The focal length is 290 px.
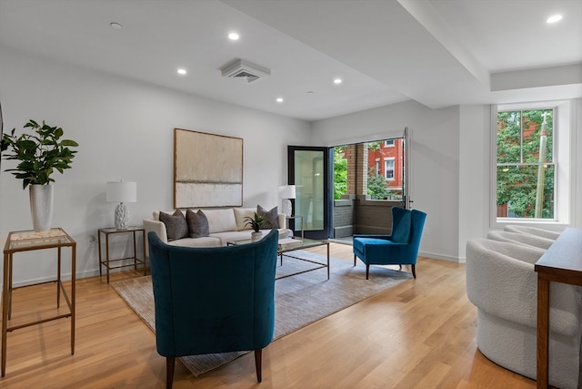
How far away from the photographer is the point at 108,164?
13.2 feet

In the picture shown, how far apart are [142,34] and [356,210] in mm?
6182

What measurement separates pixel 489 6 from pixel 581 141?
9.87 ft

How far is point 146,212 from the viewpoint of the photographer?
14.3 ft

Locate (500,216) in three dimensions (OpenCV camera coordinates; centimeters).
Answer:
(341, 35, 473)

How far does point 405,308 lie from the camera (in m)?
2.82

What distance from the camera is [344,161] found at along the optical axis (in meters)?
9.73

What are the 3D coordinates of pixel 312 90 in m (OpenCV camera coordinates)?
(0.34, -1.67, 4.69)

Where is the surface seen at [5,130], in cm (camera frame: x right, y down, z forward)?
(-321, -71, 326)

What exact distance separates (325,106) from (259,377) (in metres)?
4.82

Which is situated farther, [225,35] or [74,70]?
[74,70]

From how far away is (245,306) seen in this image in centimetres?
166

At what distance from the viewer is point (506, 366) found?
6.14 feet

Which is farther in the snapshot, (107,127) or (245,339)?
(107,127)

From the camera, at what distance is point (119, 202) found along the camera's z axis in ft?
13.1

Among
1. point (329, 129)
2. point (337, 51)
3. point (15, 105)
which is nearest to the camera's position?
point (337, 51)

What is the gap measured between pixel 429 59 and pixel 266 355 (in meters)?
3.13

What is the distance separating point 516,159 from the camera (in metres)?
4.64

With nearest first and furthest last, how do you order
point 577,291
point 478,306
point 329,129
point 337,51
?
point 577,291 → point 478,306 → point 337,51 → point 329,129

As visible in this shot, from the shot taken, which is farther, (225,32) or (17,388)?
(225,32)

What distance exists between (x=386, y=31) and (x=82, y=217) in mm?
4141

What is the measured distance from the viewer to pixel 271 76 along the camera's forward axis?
406 cm

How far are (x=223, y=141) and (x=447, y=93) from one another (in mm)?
3612
